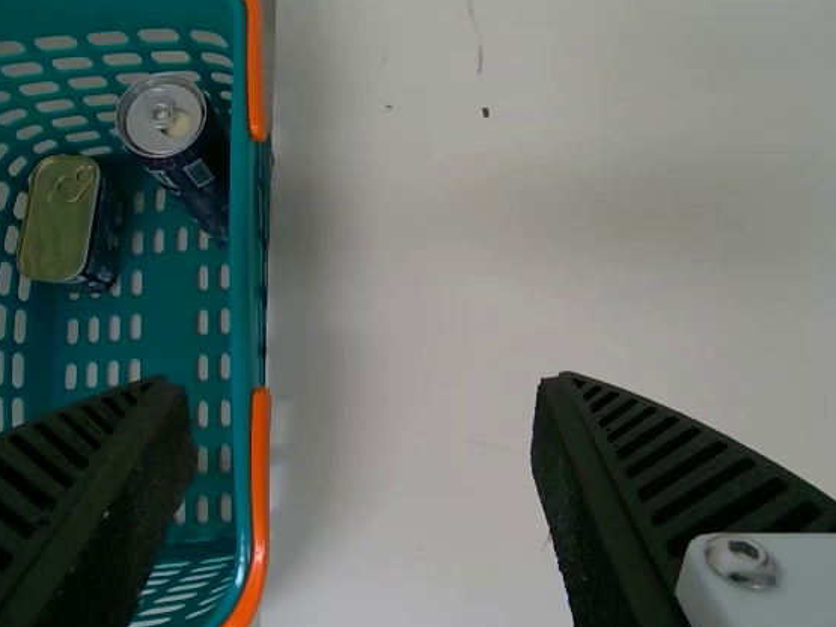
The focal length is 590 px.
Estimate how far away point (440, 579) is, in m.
0.304
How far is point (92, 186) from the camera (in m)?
0.444
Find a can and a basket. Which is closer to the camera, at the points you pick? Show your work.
Can: at (166, 121), depth ≈ 34.1 cm
Basket: at (29, 67), depth ≈ 38.8 cm
Comparison: 34.1 < 38.8
Answer: can
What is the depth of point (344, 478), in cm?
31.5
